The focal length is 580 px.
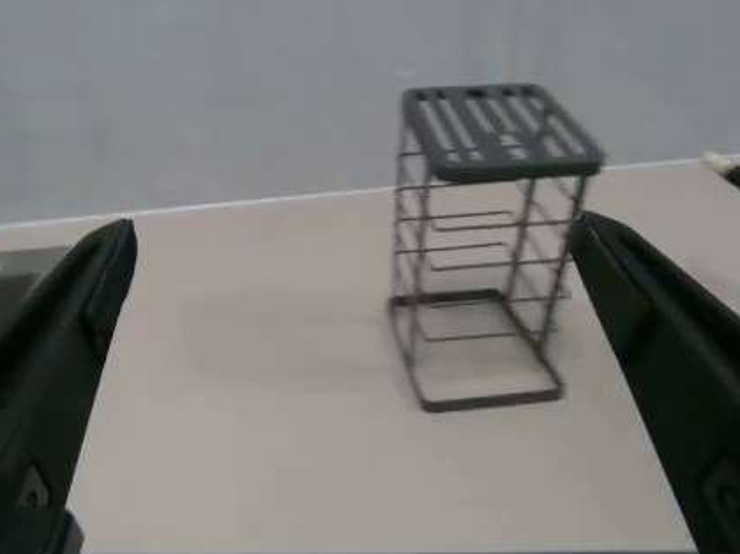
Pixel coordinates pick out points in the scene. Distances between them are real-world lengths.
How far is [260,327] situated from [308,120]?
33.5 centimetres

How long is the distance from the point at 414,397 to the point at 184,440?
0.181 metres

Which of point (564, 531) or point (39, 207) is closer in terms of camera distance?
point (564, 531)

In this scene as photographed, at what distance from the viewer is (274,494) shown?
0.381m

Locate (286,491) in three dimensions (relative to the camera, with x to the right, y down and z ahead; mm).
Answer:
(-57, 144, 384)

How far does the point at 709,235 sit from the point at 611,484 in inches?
17.99

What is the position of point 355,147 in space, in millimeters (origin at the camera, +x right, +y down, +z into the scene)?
(-21, -178, 794)

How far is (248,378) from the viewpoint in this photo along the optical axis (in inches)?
18.84

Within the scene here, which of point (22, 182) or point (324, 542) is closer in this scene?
point (324, 542)

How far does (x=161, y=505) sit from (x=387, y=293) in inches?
12.15

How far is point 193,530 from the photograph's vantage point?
0.354 metres

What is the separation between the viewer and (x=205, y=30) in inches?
26.42

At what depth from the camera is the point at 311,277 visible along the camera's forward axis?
625 mm

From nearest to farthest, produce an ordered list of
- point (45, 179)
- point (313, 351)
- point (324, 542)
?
point (324, 542), point (313, 351), point (45, 179)

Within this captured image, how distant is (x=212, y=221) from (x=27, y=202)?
24.5 cm

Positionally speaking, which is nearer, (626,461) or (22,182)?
(626,461)

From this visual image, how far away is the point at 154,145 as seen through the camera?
720 mm

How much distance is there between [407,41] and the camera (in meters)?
0.739

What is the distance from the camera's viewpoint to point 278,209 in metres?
0.774

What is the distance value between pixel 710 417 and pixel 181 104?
718 mm

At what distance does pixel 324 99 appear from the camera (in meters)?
0.750

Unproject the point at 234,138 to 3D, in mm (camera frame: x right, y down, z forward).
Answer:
(-180, -182, 743)

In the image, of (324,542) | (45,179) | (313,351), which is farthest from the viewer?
(45,179)
